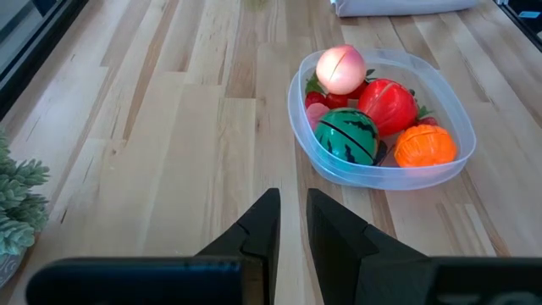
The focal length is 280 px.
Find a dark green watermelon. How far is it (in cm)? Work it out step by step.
Pixel: (347, 131)
Edges: (318, 124), (377, 144)
Size in pixels = √((377 − 318)² + (144 − 124)²) = 62 px
Actual size ≈ 5.6 cm
Distance from the camera = focal length × actual size / size in pixels = 280 × 5.6 / 62 = 25.3 cm
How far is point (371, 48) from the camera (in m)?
0.406
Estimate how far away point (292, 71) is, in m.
0.366
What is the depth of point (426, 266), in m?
0.038
